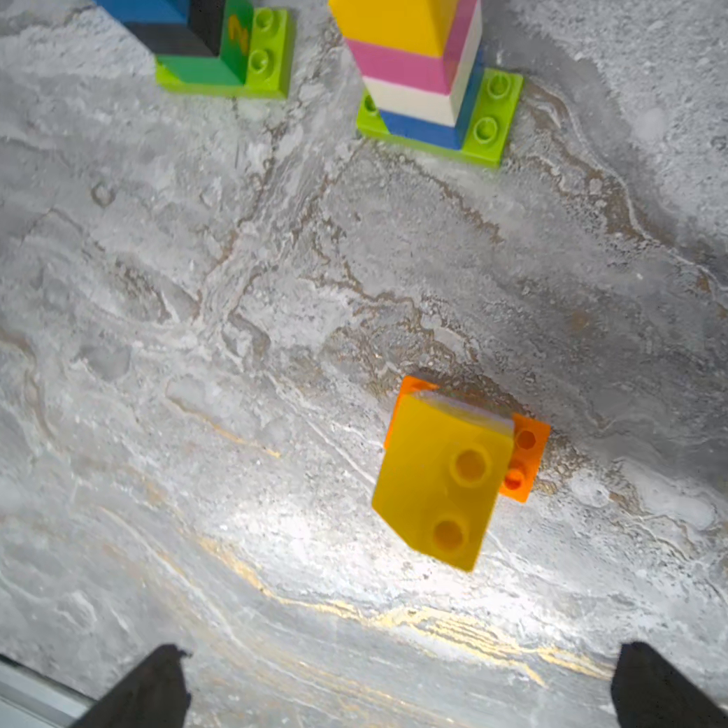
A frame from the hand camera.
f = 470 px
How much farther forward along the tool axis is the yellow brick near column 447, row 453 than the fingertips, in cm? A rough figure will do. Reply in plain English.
Counting only the direction the gripper points, the yellow brick near column 447, row 453 is ahead of the jaw tips by 3 cm.
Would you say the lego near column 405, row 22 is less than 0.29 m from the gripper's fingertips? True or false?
true
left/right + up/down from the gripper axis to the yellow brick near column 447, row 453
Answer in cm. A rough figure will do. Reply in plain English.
In the end effector's frame, pointing the fingers straight at the yellow brick near column 447, row 453 calls for a shift of 1 cm right and 3 cm up.
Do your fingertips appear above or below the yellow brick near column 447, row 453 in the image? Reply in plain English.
The fingertips appear below the yellow brick near column 447, row 453 in the image.
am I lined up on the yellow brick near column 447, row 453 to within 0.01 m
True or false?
false
